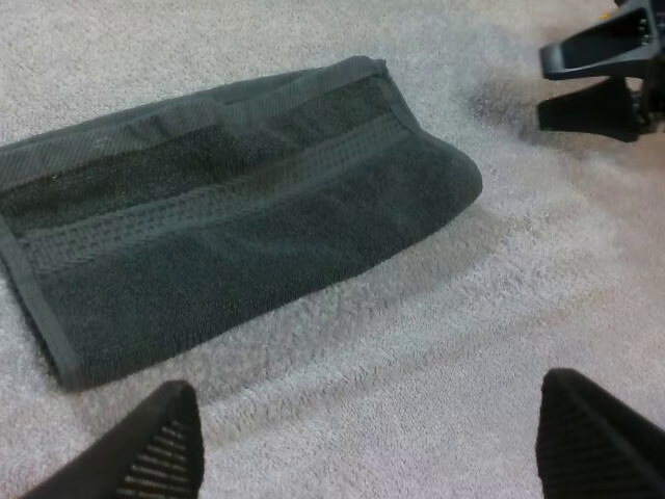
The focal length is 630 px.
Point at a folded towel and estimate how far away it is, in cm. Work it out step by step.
Pixel: (229, 198)
Edges: (190, 95), (279, 307)
Size in pixels = √((279 - 190)² + (307 - 95)²) = 230 px
Physical size ≈ 14.4 cm
Depth = focal length × physical size / size in pixels = 630 × 14.4 / 230 = 39.4 cm
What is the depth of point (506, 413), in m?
0.399
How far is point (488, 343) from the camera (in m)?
0.414
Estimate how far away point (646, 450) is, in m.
0.076
